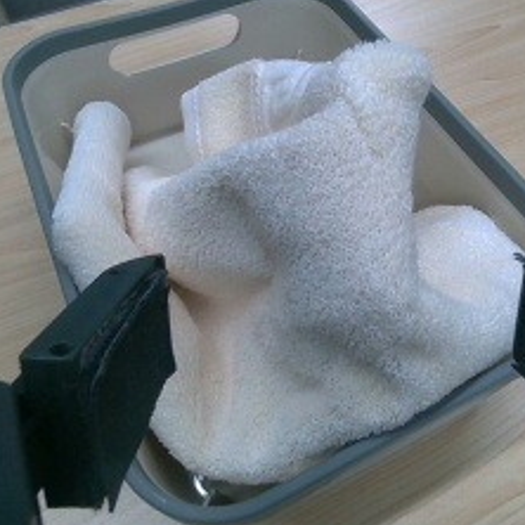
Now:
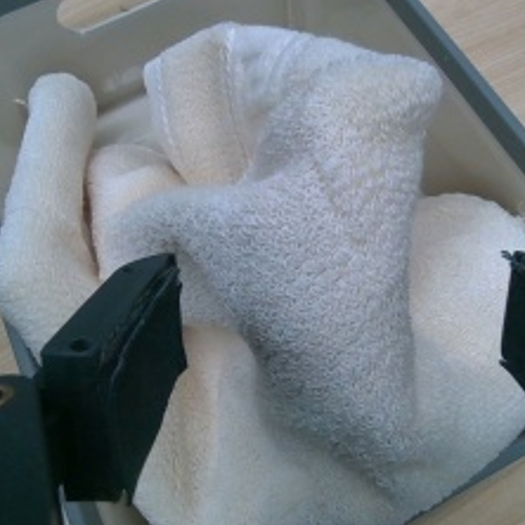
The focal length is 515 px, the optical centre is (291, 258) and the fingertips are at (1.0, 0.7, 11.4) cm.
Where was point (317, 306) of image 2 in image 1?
[346, 200]
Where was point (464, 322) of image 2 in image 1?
[450, 277]
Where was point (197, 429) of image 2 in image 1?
[213, 380]
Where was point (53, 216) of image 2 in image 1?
[105, 186]
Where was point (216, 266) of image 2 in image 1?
[264, 184]
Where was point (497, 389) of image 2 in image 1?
[481, 312]
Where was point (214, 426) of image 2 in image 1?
[228, 380]
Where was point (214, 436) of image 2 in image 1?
[228, 387]
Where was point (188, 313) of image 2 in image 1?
[218, 264]
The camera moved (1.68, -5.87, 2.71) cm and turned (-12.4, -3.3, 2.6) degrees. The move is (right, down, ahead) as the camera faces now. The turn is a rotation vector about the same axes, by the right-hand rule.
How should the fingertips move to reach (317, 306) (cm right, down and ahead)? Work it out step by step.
Match in image 1: (346, 200)
Lens distortion: small
With the camera's turn undone = (346, 200) rotated by (12.4, 3.3, -2.6) degrees = (374, 78)
Shift in y = 78 − 306 = -228 px
Pixels from centre = 78 − 258 = -180 px
Depth = (focal length × move down − pixels from centre × move ahead) / shift = (515 × (-5.87) − (-180) × 2.71) / (-228) = (-3023.05 − (-487.8)) / (-228) = -2535.25 / (-228) = 11.1 cm
Right of the camera = (x − centre x) × depth / focal length = (317 − 291) × 11.1 / 515 = 0.6 cm
Down from the camera = (y − centre y) × depth / focal length = (306 − 258) × 11.1 / 515 = 1.0 cm
From the fingertips = (right, down, depth) − fingertips = (0.6, 1.0, 11.1) − (1.0, 0.7, 11.4) = (-0.4, 0.3, -0.3) cm
Between the fingers? yes
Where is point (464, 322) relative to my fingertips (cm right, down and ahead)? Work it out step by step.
Match in image 1: (450, 277)
Lens distortion: small
With the camera's turn undone = (450, 277) rotated by (12.4, 3.3, -2.6) degrees = (484, 155)
Shift in y = 155 − 322 = -167 px
Pixels from centre = 155 − 258 = -103 px
Depth = (focal length × move down − pixels from centre × move ahead) / shift = (515 × (-5.87) − (-103) × 2.71) / (-167) = (-3023.05 − (-279.13)) / (-167) = -2743.92 / (-167) = 16.4 cm
Right of the camera = (x − centre x) × depth / focal length = (464 − 291) × 16.4 / 515 = 5.5 cm
Down from the camera = (y − centre y) × depth / focal length = (322 − 258) × 16.4 / 515 = 2.0 cm
From the fingertips = (right, down, depth) − fingertips = (5.5, 2.0, 16.4) − (1.0, 0.7, 11.4) = (4.5, 1.3, 5.0) cm
Between the fingers? no
